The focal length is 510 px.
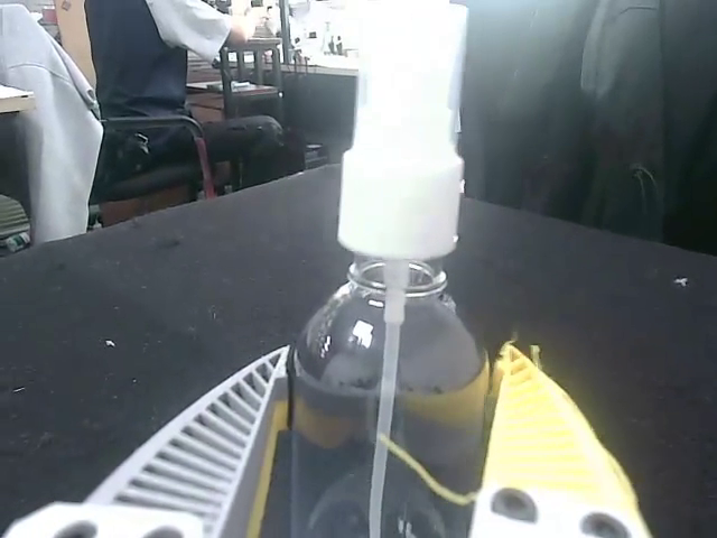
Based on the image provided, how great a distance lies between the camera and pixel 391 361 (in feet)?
0.340

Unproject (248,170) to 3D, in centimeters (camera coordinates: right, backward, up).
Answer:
(-45.4, -237.7, 42.7)

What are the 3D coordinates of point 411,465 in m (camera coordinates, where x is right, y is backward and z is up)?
(0.014, -0.106, -0.042)

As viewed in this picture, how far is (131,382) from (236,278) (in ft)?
0.357

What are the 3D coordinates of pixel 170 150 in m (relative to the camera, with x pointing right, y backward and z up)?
(-0.722, -2.115, 0.462)

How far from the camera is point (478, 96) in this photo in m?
0.591

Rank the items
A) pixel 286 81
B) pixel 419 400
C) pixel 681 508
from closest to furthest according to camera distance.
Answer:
pixel 419 400 < pixel 681 508 < pixel 286 81

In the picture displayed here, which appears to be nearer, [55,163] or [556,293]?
[556,293]

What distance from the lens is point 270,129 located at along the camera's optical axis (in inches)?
95.11

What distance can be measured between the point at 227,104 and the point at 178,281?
2.356m

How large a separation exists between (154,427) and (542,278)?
0.253m

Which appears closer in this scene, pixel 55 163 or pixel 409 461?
pixel 409 461

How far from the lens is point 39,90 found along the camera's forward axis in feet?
4.907

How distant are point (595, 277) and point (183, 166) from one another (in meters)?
2.063

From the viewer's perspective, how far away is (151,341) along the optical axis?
0.892 ft

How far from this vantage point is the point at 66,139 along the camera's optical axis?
1607 mm

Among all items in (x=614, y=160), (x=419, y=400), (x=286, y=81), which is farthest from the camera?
(x=286, y=81)

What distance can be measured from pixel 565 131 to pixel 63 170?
1602mm

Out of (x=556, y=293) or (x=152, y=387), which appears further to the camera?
(x=556, y=293)

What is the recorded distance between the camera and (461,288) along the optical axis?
326 millimetres

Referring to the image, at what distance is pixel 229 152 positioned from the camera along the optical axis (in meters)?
2.282

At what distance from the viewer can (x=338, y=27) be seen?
233.2 centimetres

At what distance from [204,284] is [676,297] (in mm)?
298
